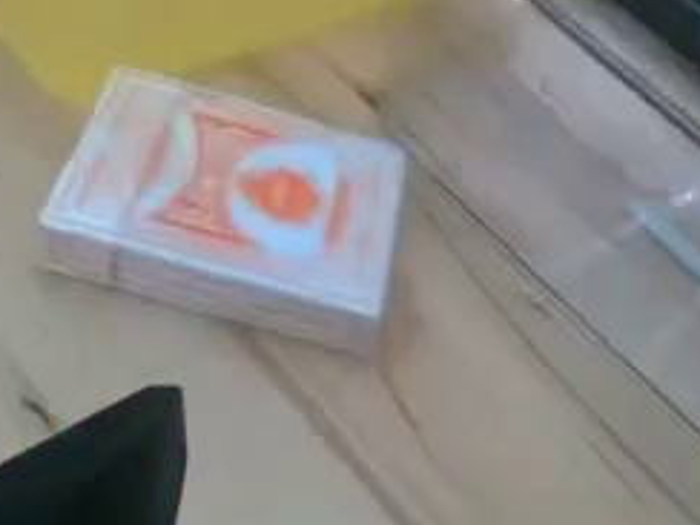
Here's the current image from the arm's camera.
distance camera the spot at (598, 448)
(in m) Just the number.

0.259

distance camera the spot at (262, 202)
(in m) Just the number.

0.260

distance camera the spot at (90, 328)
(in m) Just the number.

0.243

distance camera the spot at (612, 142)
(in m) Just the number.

0.344

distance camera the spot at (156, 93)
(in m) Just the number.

0.274

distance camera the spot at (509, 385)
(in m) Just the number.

0.265

